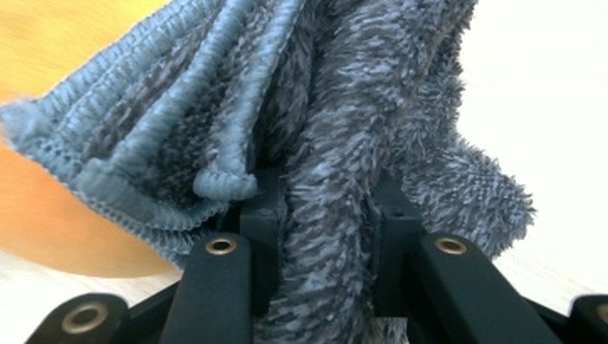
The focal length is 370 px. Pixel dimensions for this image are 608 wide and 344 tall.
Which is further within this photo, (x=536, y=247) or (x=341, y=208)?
(x=536, y=247)

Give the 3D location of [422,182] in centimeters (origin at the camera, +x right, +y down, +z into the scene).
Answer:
(3.8, 0.3, 12.0)

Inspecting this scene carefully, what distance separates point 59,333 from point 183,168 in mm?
39

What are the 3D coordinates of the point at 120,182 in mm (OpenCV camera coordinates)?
(-38, 2, 73)

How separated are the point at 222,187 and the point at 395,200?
3.8 cm

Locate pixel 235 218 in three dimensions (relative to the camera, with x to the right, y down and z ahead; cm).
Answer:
(-1.6, 1.1, 8.5)

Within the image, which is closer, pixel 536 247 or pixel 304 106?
pixel 304 106

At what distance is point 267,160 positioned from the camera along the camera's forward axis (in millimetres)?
91

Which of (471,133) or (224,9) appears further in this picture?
(471,133)

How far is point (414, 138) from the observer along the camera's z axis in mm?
116

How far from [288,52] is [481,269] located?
0.061 metres

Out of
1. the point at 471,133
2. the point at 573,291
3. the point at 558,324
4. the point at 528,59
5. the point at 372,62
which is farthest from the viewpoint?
the point at 528,59

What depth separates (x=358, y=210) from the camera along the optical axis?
0.268 feet

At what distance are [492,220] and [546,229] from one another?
0.071 m

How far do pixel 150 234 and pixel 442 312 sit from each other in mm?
62

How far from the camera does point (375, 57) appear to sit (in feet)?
0.288

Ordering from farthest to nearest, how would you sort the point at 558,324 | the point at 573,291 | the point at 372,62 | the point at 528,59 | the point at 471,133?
the point at 528,59, the point at 471,133, the point at 573,291, the point at 372,62, the point at 558,324

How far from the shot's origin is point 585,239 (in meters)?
0.169

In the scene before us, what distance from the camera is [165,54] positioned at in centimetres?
7.8

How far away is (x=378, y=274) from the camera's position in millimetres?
78

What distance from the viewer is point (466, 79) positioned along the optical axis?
0.199 metres

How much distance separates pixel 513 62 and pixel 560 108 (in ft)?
0.111

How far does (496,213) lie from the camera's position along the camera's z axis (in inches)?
4.75
